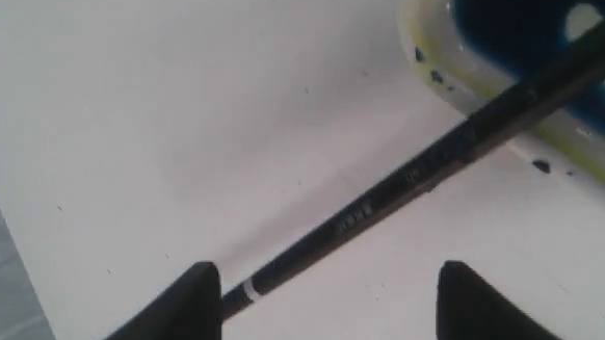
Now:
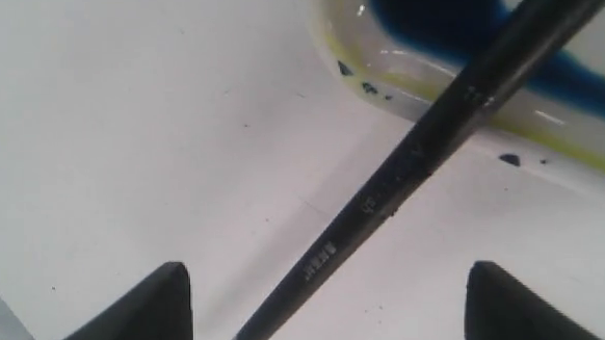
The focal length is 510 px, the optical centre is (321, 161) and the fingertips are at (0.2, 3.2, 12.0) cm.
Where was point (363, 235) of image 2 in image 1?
[400, 202]
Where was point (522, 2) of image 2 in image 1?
[580, 37]
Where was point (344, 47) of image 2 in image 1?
[424, 37]
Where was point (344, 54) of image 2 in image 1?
[423, 43]
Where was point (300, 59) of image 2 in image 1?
[376, 42]
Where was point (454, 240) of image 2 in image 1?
[470, 231]
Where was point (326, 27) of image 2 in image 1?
[414, 16]
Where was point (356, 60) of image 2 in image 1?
[431, 50]
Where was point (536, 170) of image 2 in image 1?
[562, 179]
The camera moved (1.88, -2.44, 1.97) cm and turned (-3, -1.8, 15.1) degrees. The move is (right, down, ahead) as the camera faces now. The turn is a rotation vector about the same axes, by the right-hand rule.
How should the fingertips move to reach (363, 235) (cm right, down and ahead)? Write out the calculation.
In image 1: (400, 202)
Lens distortion: small
Without the rotation = (400, 202) rotated by (3, 1.8, -15.1) degrees = (421, 152)
Disparity in y = 152 - 235 = -83 px
Pixels from centre = 152 - 161 = -9 px
Depth = (focal length · move down - pixels from centre · move ahead) / disparity = (510 · (-2.44) - (-9) · 1.97) / (-83) = (-1244.4 - (-17.73)) / (-83) = -1226.67 / (-83) = 14.8 cm
Right of the camera = (x - centre x) · depth / focal length = (363 - 321) · 14.8 / 510 = 1.2 cm
Down from the camera = (y - centre y) · depth / focal length = (235 - 161) · 14.8 / 510 = 2.1 cm
From the fingertips = (right, down, depth) - fingertips = (1.2, 2.1, 14.8) - (0.2, 3.2, 12.0) = (1.0, -1.1, 2.8) cm
Between the fingers? no
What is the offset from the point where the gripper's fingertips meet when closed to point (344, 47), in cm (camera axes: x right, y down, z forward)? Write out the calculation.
In image 1: (424, 37)
Lens distortion: small
Without the rotation = (424, 37) rotated by (3, 1.8, -15.1) degrees = (402, -18)
Disparity in y = -18 - 47 = -65 px
Pixels from centre = -18 - 161 = -179 px
Depth = (focal length · move down - pixels from centre · move ahead) / disparity = (510 · (-2.44) - (-179) · 1.97) / (-65) = (-1244.4 - (-352.63)) / (-65) = -891.77 / (-65) = 13.7 cm
Right of the camera = (x - centre x) · depth / focal length = (344 - 321) · 13.7 / 510 = 0.6 cm
Down from the camera = (y - centre y) · depth / focal length = (47 - 161) · 13.7 / 510 = -3.1 cm
From the fingertips = (right, down, depth) - fingertips = (0.6, -3.1, 13.7) - (0.2, 3.2, 12.0) = (0.4, -6.3, 1.7) cm
Between the fingers? no
